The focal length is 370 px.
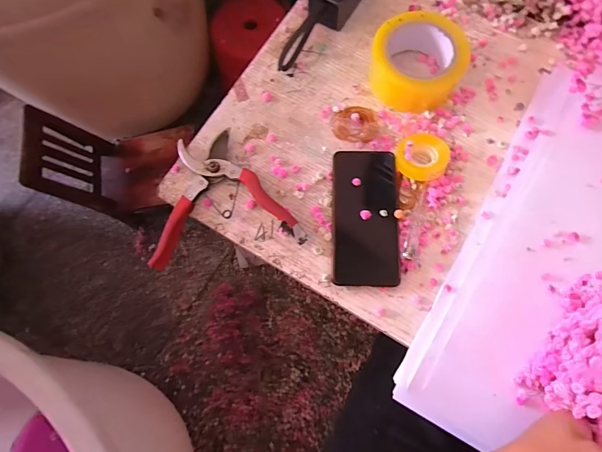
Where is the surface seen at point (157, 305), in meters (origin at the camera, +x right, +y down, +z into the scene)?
(-0.405, 0.224, 1.042)

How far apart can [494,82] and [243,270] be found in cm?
77.2

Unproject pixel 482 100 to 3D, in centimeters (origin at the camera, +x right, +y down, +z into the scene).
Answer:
(23.5, -16.3, 47.0)

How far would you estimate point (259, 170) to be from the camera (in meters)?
0.46

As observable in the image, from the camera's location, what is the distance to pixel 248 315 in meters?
0.99

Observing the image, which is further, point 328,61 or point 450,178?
point 328,61

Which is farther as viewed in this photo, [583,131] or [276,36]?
[276,36]

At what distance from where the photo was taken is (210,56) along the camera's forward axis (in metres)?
1.12

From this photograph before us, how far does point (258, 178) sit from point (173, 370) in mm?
752

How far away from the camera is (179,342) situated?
1.00 metres

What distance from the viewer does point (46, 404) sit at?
384mm

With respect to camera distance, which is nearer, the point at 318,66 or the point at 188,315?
the point at 318,66

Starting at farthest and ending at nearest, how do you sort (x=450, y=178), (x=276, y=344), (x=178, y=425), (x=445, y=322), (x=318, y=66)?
1. (x=276, y=344)
2. (x=178, y=425)
3. (x=318, y=66)
4. (x=450, y=178)
5. (x=445, y=322)

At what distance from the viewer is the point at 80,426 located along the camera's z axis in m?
0.40

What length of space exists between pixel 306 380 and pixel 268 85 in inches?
29.78

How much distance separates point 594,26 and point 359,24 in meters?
0.30

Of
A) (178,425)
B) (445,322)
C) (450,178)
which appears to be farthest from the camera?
(178,425)

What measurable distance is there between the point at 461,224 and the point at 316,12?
342mm

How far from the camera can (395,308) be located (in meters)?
0.41

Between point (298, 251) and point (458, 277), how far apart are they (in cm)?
18.1

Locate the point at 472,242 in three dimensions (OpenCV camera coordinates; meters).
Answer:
(0.196, 0.019, 0.416)

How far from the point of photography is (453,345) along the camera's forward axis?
37.9 cm

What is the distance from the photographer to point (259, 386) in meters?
0.92
